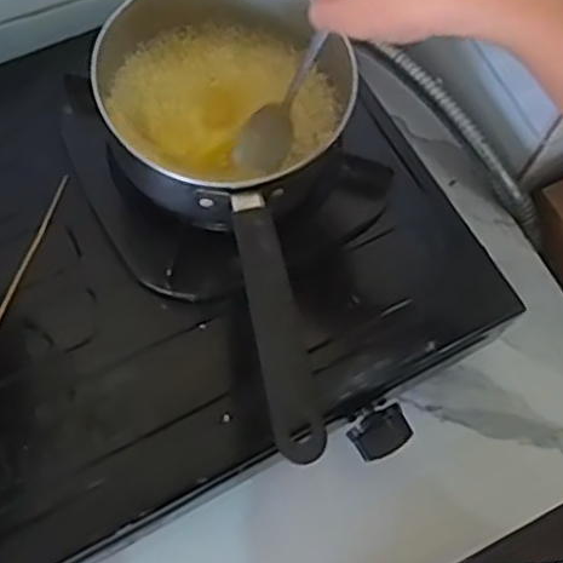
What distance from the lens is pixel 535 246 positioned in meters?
0.678

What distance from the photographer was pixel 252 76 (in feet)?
1.789

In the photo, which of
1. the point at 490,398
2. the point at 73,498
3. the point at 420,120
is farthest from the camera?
the point at 420,120

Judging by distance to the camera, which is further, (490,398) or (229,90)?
(490,398)

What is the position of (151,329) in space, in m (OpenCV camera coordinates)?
(-0.086, 0.032, 0.526)

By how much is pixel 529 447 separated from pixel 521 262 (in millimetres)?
148

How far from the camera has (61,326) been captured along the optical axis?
0.522m

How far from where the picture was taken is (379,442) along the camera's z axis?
0.552 metres

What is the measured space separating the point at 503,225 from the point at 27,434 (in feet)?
1.342

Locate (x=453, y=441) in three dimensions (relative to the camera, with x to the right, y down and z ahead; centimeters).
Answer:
(12.4, 11.5, 59.4)

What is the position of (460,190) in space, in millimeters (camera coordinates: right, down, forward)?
(154, -79, 685)

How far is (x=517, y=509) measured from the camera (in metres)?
0.580

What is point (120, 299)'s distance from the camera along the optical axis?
1.748ft

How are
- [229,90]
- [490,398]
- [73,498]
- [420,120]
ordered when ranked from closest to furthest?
[73,498] < [229,90] < [490,398] < [420,120]

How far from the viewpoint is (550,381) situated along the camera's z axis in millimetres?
627

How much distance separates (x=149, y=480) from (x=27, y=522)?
0.076m

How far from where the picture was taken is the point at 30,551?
48.1 cm

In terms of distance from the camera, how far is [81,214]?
1.808 ft

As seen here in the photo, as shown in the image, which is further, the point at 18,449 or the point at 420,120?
the point at 420,120

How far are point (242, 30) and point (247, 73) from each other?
3.8 cm

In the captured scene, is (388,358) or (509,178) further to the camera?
(509,178)

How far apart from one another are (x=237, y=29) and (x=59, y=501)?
339mm

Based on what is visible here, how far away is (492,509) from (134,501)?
0.822ft
